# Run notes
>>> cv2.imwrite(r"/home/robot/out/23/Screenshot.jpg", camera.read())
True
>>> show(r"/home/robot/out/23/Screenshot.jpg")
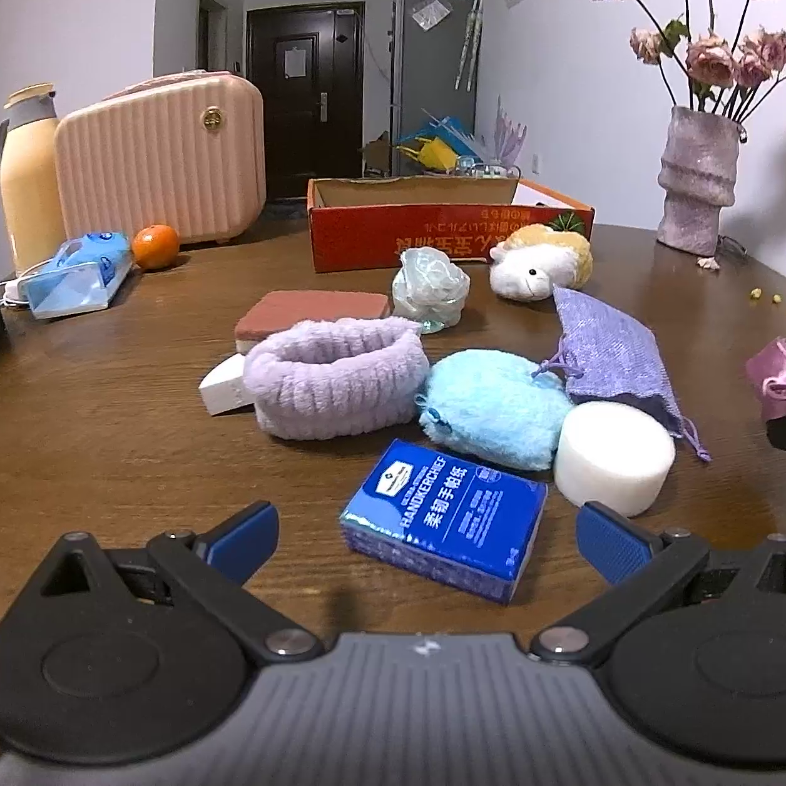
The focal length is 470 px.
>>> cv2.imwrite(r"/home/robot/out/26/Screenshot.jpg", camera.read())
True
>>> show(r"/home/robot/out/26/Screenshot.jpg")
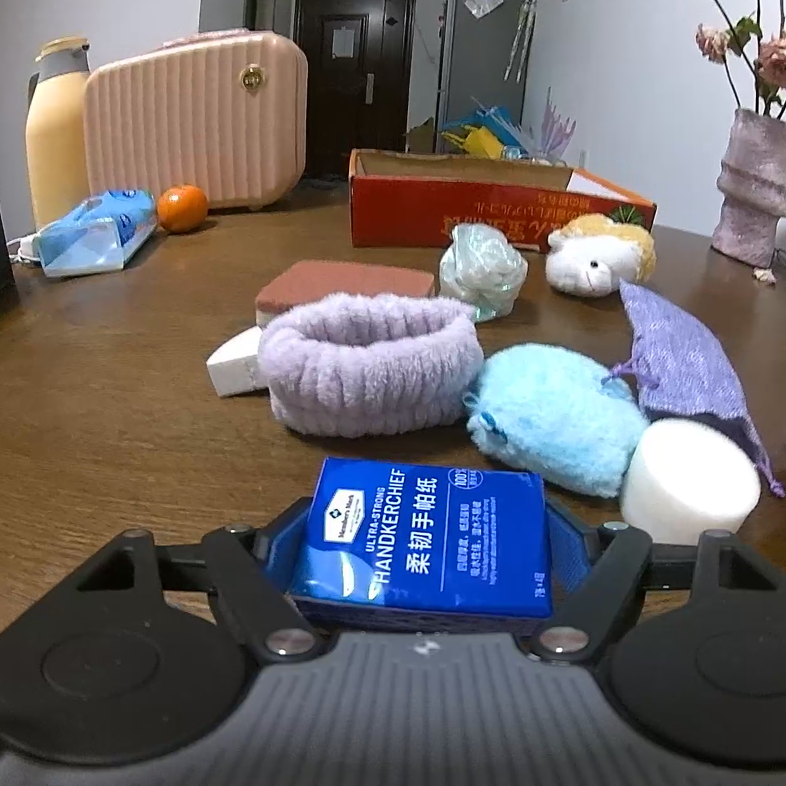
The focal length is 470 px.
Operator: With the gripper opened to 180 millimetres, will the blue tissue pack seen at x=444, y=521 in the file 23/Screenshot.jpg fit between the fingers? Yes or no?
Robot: Yes
